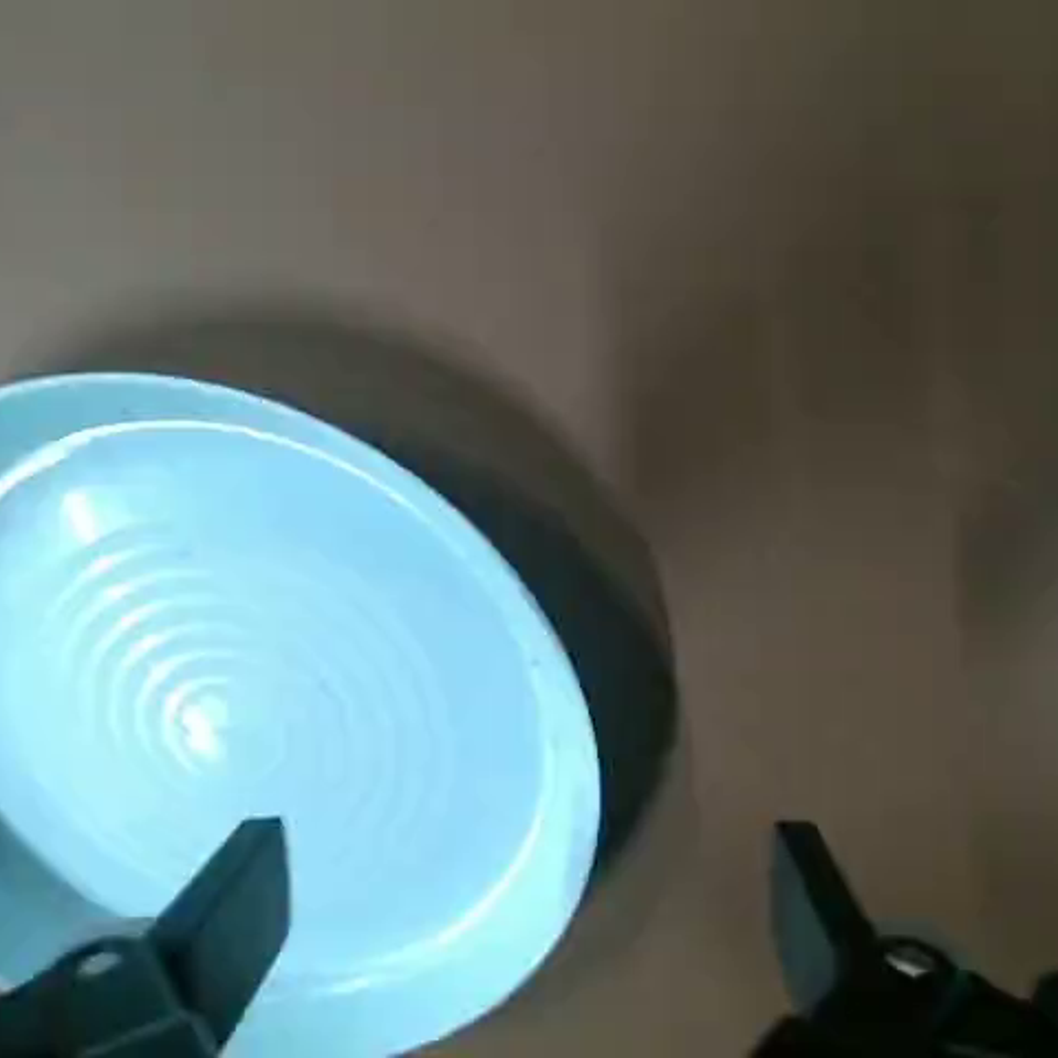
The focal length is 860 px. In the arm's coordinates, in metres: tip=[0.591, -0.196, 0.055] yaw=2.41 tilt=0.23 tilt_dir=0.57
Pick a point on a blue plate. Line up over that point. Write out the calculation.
Blue plate: pixel (195, 616)
Where the gripper would land: (557, 711)
Error right in the picture ≈ -0.085 m
Error up in the picture ≈ 0.019 m
Picture right, in the arm's axes = (cos(yaw), sin(yaw)) = (cos(2.41), sin(2.41)) = (-0.744, 0.668)
Picture up, in the arm's axes = (-sin(yaw), cos(yaw)) = (-0.668, -0.744)
Move = error right · picture right + error up · picture up = -0.085 · (-0.744, 0.668) + 0.019 · (-0.668, -0.744) = (0.051, -0.071) m
New position = tip + move = (0.591, -0.196) + (0.051, -0.071) = (0.642, -0.267) m
Length of the move = √(0.051² + (-0.071)²) = 0.087 m
Lined up to begin with (within 0.02 m)? 0.087 ≥ 0.02, so no
